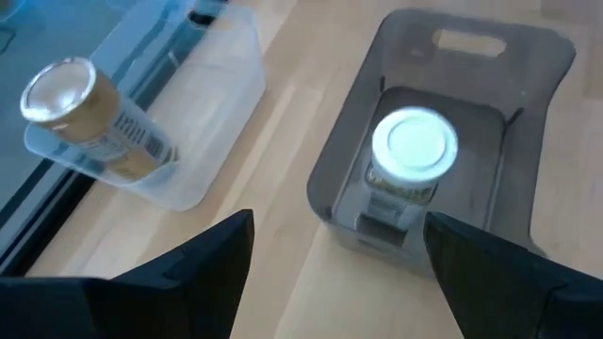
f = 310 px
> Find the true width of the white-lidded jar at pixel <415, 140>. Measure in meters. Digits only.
0.038
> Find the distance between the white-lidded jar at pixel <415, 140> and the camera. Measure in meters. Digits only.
0.166
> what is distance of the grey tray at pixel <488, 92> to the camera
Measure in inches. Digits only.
10.9
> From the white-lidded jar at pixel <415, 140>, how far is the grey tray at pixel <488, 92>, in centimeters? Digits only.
16.6
